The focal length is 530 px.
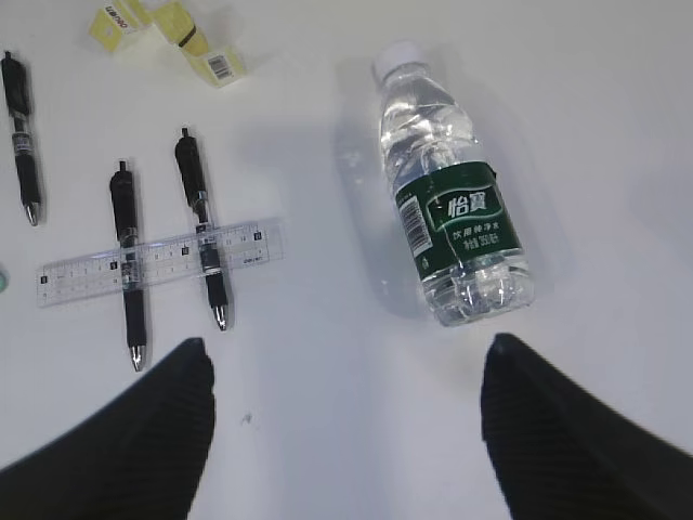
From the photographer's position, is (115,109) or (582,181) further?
(115,109)

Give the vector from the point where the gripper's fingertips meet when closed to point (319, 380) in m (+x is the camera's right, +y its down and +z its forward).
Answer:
(-0.017, 0.063, 0.213)

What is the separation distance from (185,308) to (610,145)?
29.5 cm

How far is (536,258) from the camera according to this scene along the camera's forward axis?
33.3 centimetres

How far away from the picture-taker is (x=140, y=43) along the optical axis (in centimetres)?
40.8

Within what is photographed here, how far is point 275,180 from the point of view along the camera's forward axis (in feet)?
1.209

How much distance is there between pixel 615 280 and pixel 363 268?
154 mm

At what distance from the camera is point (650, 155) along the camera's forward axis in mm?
337

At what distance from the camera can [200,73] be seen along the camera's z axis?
38.4cm

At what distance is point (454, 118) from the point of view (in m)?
0.309

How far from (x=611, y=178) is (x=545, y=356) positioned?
4.73 inches

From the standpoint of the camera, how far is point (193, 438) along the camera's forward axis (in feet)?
0.342

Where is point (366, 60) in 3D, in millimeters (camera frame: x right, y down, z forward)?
(13, -128, 380)

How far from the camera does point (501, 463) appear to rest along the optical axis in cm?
10.6

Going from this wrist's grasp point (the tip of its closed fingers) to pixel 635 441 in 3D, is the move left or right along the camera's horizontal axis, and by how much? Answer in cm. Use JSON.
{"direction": "right", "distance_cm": 4.2}

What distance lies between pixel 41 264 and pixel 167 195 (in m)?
0.101

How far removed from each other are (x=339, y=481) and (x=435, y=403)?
74mm

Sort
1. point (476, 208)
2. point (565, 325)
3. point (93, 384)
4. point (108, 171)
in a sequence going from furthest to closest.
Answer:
point (108, 171)
point (93, 384)
point (565, 325)
point (476, 208)

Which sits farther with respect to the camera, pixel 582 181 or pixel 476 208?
pixel 582 181

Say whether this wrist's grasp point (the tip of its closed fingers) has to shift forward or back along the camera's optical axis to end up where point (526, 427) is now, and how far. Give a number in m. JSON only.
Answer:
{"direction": "back", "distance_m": 0.028}

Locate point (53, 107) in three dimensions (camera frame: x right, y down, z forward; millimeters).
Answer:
(-224, -100, 406)

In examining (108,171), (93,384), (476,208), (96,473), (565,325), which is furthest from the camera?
(108,171)

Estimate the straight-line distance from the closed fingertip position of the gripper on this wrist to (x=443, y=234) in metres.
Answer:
0.177

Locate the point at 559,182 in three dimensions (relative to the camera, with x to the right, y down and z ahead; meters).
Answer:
(0.135, -0.037, 0.341)

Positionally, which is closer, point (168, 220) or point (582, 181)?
point (582, 181)

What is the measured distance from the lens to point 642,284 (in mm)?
321

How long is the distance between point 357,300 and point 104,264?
0.175 meters
